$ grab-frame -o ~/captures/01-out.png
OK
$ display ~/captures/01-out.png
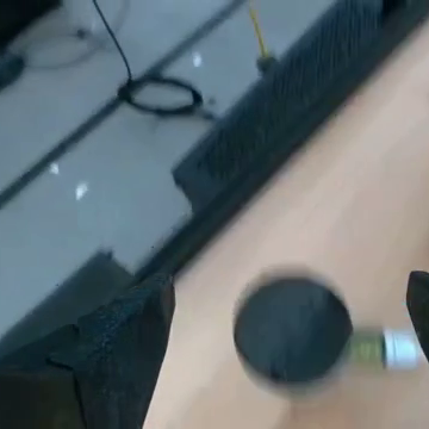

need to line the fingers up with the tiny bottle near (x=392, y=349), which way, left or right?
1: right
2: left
1: right
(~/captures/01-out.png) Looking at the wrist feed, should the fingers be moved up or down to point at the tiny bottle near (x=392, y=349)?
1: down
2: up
1: down
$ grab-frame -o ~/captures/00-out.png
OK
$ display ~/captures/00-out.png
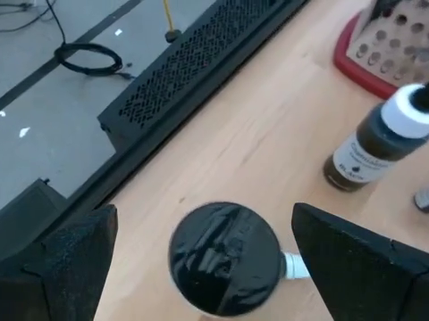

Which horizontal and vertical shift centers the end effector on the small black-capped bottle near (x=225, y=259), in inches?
Right by 0.4in, down by 0.7in.
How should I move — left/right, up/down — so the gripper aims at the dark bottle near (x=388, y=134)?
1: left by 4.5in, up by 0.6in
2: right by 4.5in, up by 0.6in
2: right by 4.5in, up by 0.6in
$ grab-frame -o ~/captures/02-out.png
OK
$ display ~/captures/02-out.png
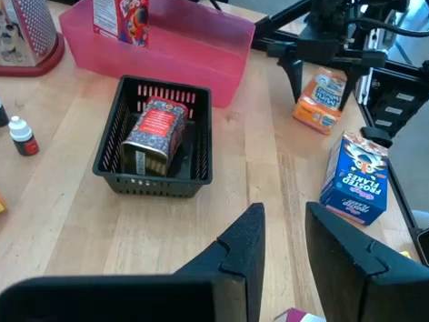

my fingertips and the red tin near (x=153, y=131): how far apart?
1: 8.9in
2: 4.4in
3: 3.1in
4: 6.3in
1: 8.9in
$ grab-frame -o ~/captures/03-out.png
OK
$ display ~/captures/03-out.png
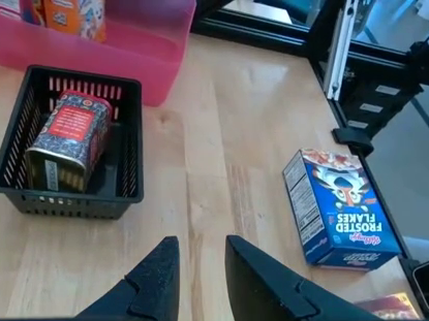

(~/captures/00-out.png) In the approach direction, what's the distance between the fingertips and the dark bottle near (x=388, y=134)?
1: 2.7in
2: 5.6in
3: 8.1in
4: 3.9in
1: 2.7in
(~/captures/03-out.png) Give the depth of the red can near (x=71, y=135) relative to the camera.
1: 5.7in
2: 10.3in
2: 10.3in
